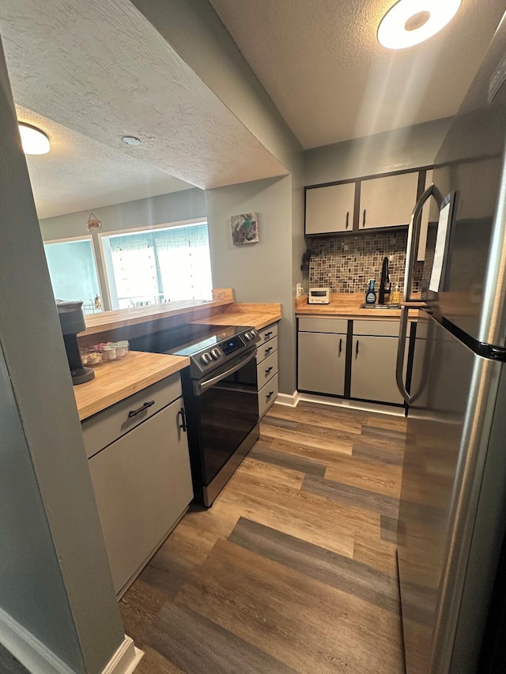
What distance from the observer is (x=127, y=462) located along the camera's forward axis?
1.03 meters

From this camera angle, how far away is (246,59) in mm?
1479

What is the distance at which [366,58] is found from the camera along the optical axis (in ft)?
4.86

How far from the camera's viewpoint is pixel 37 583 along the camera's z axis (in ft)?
2.60

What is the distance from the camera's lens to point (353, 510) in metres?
1.48

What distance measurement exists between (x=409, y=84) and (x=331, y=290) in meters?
1.66

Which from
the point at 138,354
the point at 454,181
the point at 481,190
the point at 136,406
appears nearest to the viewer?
the point at 481,190

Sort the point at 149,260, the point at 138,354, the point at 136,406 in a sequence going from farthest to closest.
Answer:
the point at 149,260 → the point at 138,354 → the point at 136,406

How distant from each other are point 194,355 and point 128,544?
0.81 metres

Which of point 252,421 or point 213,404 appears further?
point 252,421

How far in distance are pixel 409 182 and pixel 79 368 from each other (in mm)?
2740

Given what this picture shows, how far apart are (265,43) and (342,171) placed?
1.34m

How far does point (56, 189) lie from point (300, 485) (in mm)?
4448

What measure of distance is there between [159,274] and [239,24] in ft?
11.6

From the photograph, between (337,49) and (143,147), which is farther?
(143,147)

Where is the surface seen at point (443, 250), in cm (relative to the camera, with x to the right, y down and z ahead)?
(49, -22, 69)

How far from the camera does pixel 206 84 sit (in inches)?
45.7

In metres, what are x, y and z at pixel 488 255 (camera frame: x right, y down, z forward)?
(0.37, -0.13, 0.41)

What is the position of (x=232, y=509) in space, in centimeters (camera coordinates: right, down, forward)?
(-12, 98, 151)

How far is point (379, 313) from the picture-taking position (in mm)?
2256

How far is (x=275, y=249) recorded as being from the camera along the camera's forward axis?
245cm

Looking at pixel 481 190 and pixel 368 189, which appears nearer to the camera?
pixel 481 190

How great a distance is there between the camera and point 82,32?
88cm
